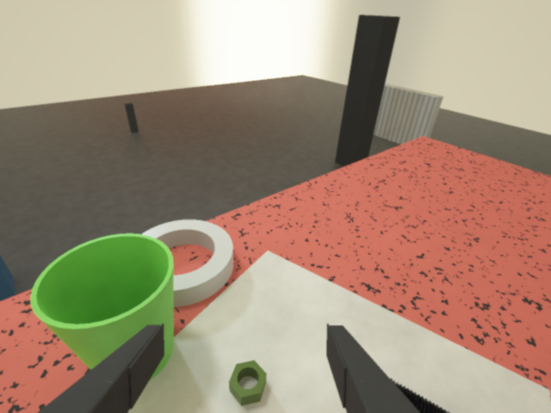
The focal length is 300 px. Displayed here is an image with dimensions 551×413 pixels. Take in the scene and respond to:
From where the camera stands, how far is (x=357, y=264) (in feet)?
1.19

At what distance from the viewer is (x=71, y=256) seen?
0.734 ft

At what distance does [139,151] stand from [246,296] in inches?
101.35

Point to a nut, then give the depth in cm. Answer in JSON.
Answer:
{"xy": [243, 372], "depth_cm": 24.2}

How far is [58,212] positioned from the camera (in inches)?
70.26

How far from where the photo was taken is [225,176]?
2242 millimetres

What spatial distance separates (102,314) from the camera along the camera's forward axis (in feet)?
0.84

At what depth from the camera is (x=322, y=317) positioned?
0.976 ft

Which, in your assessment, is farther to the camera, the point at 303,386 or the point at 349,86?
the point at 349,86

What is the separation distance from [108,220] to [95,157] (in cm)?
95.3

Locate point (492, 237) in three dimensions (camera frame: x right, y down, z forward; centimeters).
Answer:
(30.0, 4.4, 41.9)

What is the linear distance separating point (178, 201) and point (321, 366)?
1.81 m

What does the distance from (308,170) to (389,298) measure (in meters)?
2.10

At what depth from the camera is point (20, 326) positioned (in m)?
0.28

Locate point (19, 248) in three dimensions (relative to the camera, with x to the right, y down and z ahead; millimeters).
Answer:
(-1285, 209, 1516)

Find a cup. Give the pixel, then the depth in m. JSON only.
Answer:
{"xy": [107, 293], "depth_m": 0.254}

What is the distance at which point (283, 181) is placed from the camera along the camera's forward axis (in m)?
2.22

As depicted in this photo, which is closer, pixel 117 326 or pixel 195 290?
pixel 117 326

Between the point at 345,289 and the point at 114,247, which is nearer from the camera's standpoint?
the point at 114,247
